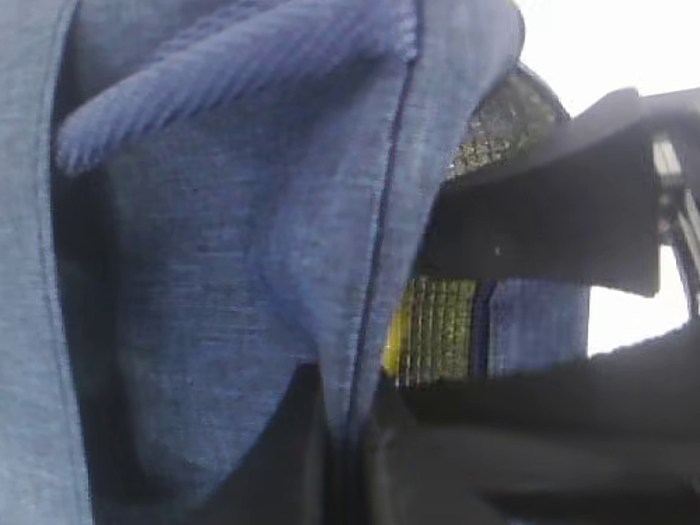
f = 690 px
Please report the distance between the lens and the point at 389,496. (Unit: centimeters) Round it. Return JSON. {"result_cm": 8}
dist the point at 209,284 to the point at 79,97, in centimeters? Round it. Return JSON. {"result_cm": 4}
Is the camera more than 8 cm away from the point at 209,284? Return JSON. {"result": true}
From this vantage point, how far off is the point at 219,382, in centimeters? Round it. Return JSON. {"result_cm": 13}
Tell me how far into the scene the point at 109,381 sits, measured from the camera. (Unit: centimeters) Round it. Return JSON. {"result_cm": 14}
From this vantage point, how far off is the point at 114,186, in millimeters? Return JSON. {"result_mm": 126}
